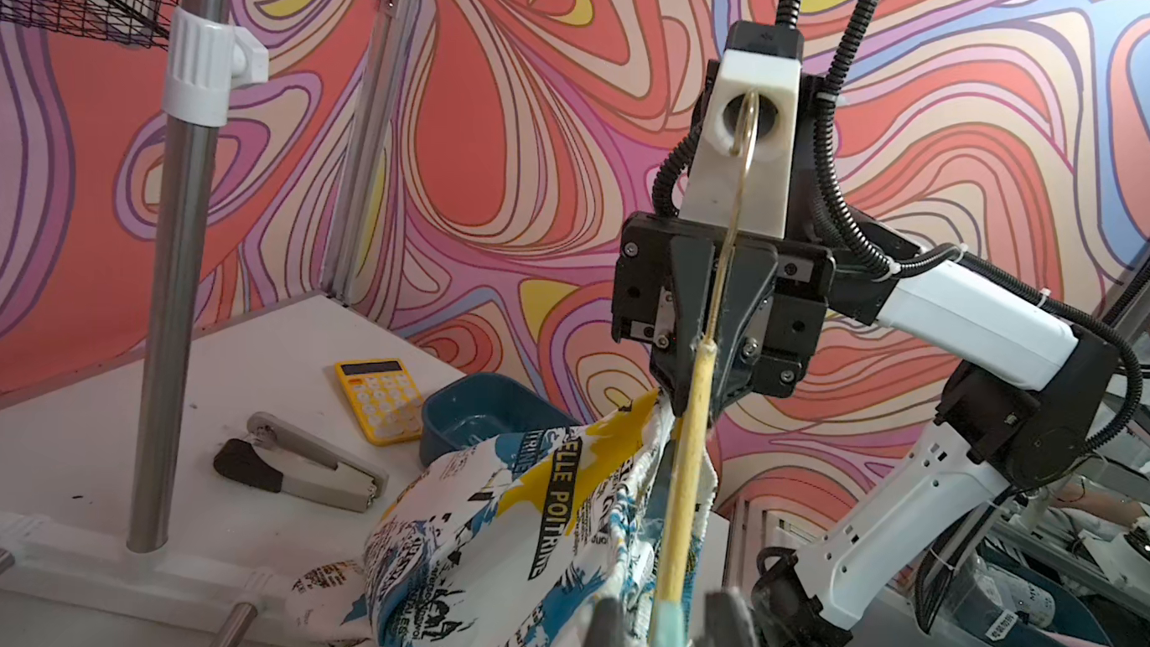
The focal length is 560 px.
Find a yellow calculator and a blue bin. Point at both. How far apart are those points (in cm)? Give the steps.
Yellow calculator: pixel (383, 395), depth ≈ 72.1 cm
Blue bin: pixel (484, 406), depth ≈ 77.4 cm
Offset in the image plane ≈ 11.5 cm
Depth offset = 77.4 - 72.1 = 5.3 cm
Distance = sqrt(offset in the image plane^2 + depth offset^2) = sqrt(11.5^2 + 5.3^2) = 12.7 cm
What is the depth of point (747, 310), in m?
0.236
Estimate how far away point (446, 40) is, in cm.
79.4
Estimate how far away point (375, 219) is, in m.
0.897
